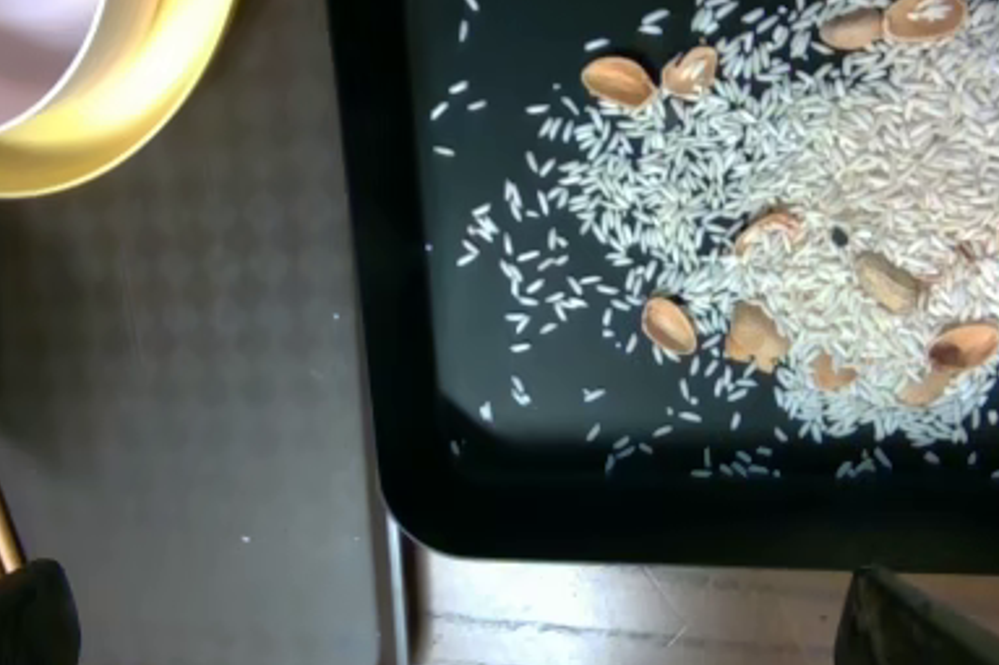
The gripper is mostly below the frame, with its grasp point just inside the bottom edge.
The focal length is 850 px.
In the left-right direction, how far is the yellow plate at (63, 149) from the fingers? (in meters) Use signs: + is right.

-0.126

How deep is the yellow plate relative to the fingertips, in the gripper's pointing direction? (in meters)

0.202

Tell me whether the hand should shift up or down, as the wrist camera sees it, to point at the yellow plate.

up

